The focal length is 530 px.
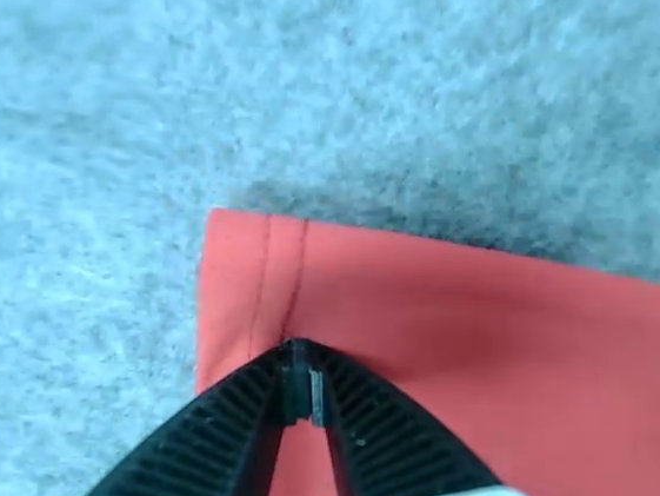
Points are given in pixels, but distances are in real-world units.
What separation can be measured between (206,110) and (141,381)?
6.4 centimetres

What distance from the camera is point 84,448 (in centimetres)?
13.0

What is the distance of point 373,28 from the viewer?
0.087 meters

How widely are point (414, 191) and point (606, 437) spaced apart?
0.264 ft

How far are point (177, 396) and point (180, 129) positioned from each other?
0.204 ft

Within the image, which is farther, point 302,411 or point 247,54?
point 302,411

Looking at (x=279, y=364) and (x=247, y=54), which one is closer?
(x=247, y=54)

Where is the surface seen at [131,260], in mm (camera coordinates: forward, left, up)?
(106, 39, -3)

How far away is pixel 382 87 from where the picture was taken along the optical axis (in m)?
0.091

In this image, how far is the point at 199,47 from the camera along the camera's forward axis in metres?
0.088

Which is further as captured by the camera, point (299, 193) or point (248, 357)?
point (248, 357)

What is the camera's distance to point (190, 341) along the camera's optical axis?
0.115 m

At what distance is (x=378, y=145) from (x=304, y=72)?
0.018 m

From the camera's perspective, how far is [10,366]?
0.389ft

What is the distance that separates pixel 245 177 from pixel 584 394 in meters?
0.091

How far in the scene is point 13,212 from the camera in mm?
102

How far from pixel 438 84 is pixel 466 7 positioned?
0.039ft

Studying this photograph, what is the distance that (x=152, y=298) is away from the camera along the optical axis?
11.0 cm

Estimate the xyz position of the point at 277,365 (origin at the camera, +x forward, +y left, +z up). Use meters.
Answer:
(0.113, 0.011, -0.025)

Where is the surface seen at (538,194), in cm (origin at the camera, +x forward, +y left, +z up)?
(10.0, -3.9, 1.0)

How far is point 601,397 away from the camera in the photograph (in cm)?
12.4
